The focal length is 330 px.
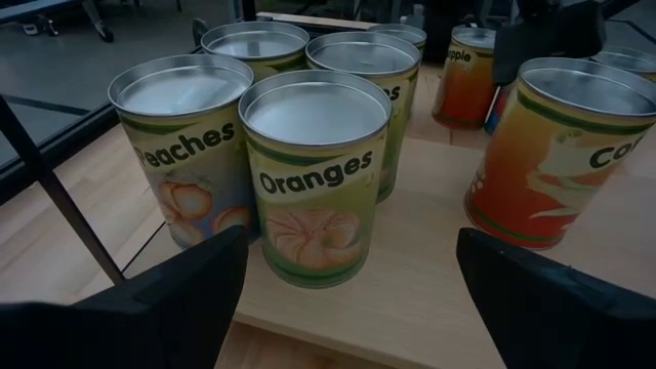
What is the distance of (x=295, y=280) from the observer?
0.614 feet

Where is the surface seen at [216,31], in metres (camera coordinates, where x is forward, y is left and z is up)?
(0.214, 0.074, 0.101)

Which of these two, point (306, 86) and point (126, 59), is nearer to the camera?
point (306, 86)

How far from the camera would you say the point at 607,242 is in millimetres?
226

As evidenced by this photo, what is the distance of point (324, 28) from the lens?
63.8 cm

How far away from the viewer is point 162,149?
0.15 metres

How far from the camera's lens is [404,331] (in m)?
0.17

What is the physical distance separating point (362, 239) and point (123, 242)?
0.20m

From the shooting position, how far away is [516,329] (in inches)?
3.18

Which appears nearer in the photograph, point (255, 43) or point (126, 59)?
point (255, 43)

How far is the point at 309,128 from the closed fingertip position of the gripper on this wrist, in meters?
0.06

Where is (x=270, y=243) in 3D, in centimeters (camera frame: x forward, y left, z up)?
(17.9, 3.2, -3.0)

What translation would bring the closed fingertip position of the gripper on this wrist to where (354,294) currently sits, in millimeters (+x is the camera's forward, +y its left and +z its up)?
(78, -3, -42)

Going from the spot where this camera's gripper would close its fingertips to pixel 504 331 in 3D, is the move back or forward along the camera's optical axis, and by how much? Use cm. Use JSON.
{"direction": "back", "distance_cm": 2.4}

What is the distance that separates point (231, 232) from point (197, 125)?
68 millimetres

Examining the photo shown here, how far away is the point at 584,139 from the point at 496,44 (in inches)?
4.42

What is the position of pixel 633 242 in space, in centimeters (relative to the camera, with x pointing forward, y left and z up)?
(22.7, -21.0, -3.8)

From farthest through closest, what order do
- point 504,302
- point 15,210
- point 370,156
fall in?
point 15,210 > point 370,156 > point 504,302

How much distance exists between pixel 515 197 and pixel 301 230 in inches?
5.12

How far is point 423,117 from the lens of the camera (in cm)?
41.5

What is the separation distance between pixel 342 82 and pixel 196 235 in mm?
119

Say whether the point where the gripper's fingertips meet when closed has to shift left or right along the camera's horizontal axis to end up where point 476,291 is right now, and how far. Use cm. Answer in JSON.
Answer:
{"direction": "right", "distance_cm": 3.3}

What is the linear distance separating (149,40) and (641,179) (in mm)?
3361

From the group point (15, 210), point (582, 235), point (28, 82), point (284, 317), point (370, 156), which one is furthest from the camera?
point (28, 82)

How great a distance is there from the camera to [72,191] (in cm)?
30.7

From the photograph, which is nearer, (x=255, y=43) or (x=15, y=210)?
(x=255, y=43)

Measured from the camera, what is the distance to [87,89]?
2152 mm
